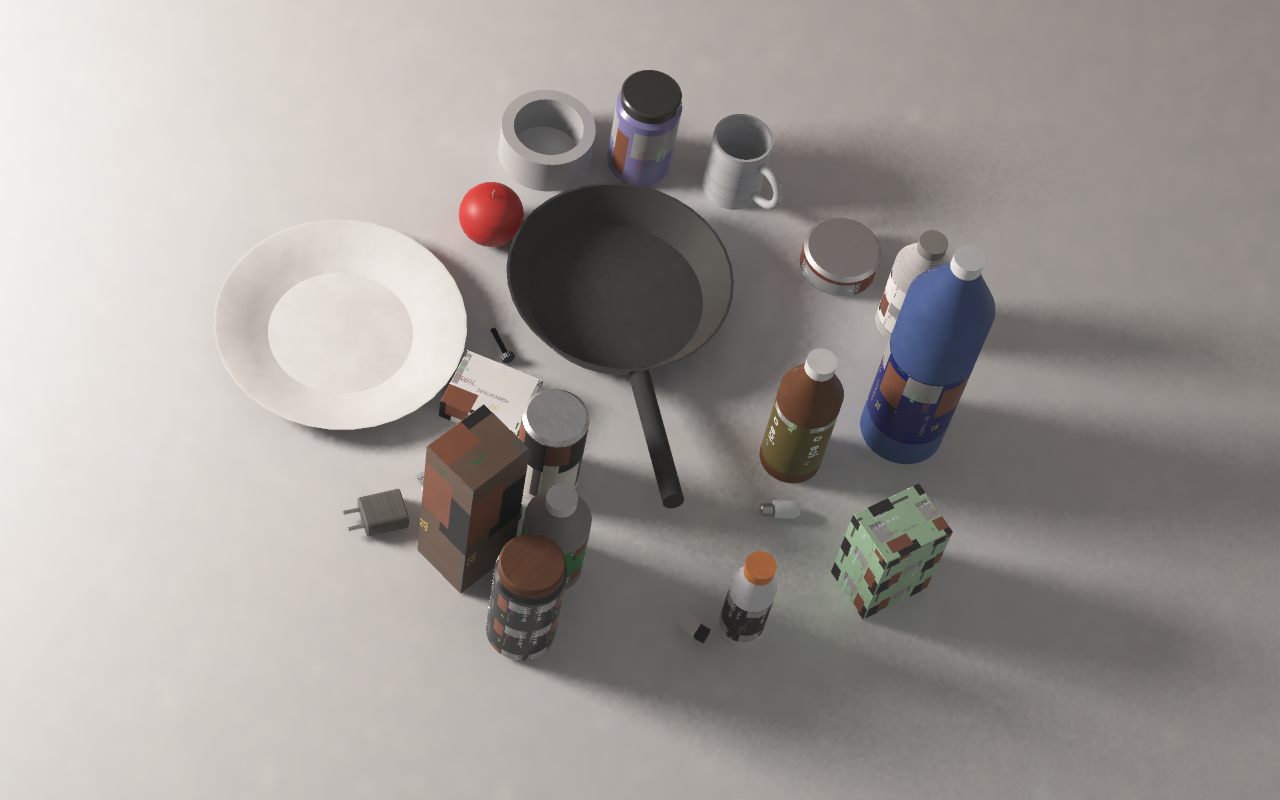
Depth estimate for the bottle at 748,601, please.

2.37 m.

From this vantage point, how far off is the spot at pixel 593,303?

2.64 m.

How far is the pan at 622,291 away from the bottle at 748,601?

0.43 m.

closer one? the spot at pixel 866,787 / the spot at pixel 1095,68

The spot at pixel 866,787.

How much distance lies between the spot at pixel 593,303 and the plate at 340,324, point to point?

0.27 m.

Based on this photo, what's the distance between the spot at pixel 184,521 and the spot at pixel 375,321?

0.30 m.

